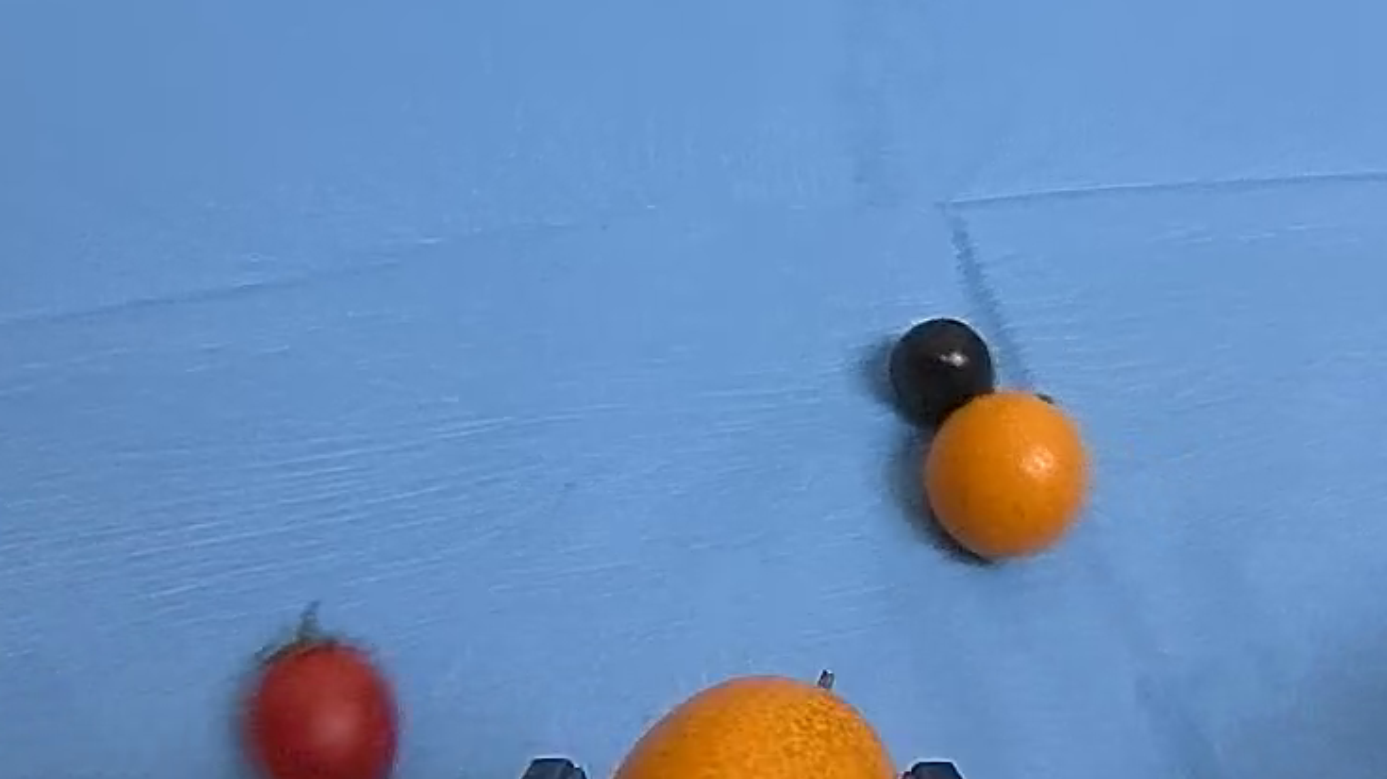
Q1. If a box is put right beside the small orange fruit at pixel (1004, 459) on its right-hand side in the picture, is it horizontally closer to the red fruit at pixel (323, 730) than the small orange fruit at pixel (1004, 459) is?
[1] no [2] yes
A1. 1

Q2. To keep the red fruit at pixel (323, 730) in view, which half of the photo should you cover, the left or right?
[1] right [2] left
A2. 1

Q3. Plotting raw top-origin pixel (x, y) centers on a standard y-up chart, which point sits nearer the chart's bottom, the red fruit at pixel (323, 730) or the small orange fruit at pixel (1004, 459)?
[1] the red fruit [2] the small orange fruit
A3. 2

